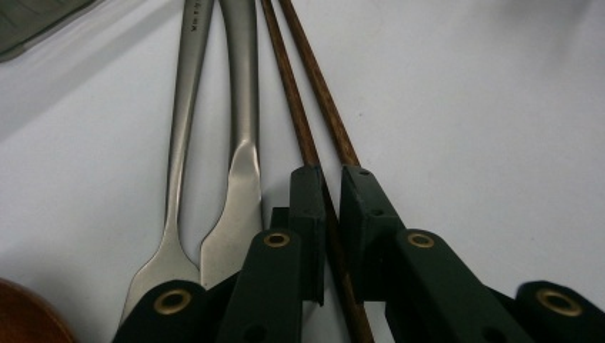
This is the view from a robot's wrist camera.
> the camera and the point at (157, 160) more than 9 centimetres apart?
Yes
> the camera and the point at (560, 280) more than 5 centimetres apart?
Yes
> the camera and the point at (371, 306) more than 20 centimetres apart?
No
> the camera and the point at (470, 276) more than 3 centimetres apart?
Yes
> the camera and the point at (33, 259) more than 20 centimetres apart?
No
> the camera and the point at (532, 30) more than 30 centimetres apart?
No
